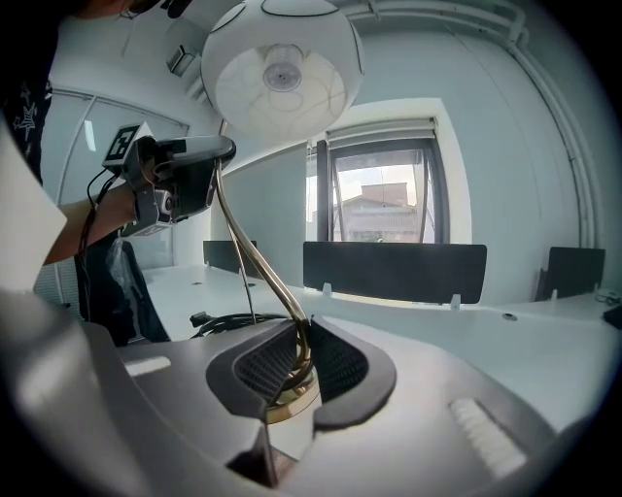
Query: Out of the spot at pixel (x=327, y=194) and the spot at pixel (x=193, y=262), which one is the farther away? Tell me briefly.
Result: I'd go with the spot at pixel (x=193, y=262).
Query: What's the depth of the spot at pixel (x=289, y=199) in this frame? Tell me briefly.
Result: Somewhere near 0.970 m.
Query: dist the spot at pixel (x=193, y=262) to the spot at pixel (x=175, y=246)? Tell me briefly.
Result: 0.263 m or so.
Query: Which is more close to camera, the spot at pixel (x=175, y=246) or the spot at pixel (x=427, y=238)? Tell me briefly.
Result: The spot at pixel (x=427, y=238) is nearer.
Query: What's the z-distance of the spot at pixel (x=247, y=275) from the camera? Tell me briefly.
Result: 0.933 m.
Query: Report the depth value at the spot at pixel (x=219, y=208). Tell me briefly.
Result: 1.392 m from the camera.
